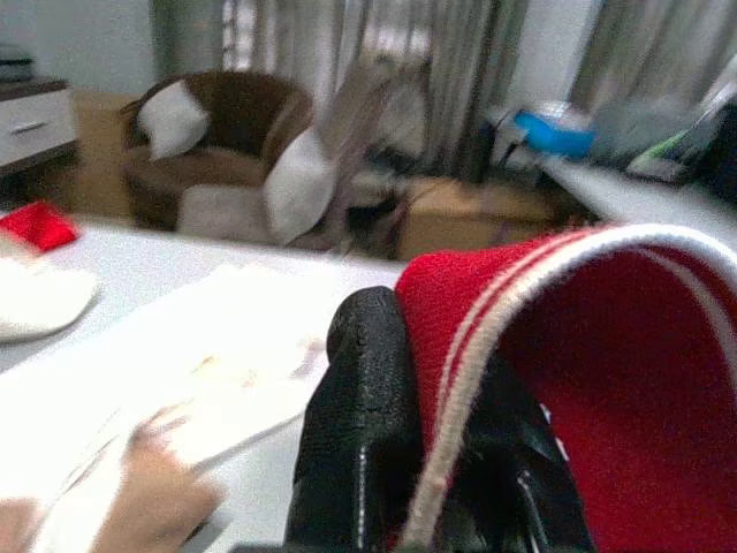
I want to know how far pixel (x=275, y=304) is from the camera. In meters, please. 0.479
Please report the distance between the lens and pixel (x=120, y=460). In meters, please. 0.279
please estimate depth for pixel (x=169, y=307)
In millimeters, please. 495
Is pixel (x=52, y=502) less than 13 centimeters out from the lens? No.
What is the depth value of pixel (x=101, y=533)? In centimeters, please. 24.3
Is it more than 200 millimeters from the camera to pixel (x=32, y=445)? Yes.
